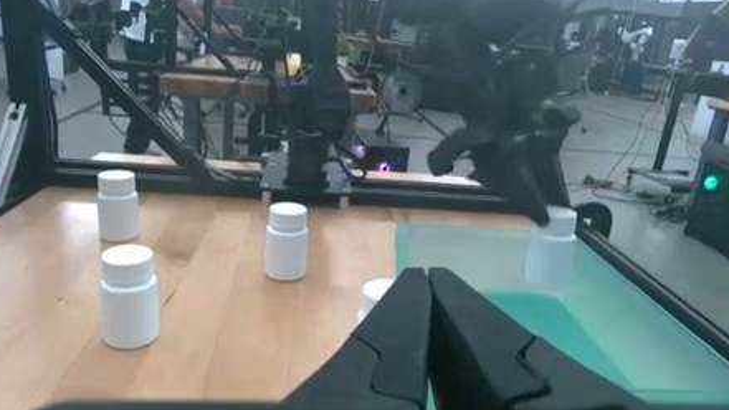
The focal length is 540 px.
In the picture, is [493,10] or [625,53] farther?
[625,53]

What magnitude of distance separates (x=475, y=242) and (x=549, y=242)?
2.76 inches

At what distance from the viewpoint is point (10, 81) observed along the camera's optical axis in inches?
25.73

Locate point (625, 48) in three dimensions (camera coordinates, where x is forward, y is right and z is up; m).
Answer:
(4.468, 2.188, 1.308)

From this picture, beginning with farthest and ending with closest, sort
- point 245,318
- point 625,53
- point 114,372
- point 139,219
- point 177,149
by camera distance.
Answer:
1. point 625,53
2. point 177,149
3. point 139,219
4. point 245,318
5. point 114,372

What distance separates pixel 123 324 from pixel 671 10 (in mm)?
4920

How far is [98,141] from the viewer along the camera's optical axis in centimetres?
302.3

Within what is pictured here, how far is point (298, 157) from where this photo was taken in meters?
0.737

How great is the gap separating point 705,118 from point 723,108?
59.0cm

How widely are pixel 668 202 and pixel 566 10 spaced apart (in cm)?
384.8

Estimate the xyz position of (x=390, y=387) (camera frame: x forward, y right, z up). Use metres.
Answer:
(0.061, 0.003, -0.021)

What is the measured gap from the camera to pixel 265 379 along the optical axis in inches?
14.68

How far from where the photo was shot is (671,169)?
4179mm

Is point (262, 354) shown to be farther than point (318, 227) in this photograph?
No

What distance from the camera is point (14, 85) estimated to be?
2.150 feet

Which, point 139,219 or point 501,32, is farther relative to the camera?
point 139,219

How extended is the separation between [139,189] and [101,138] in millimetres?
2646

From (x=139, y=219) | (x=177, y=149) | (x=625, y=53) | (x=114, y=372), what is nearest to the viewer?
(x=114, y=372)

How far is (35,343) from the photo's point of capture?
1.267 ft

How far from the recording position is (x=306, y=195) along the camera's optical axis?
0.726 metres

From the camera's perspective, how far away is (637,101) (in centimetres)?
449.6

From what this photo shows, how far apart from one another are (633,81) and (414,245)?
468.2cm

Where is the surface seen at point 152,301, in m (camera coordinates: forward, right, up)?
(0.393, -0.155, -0.071)
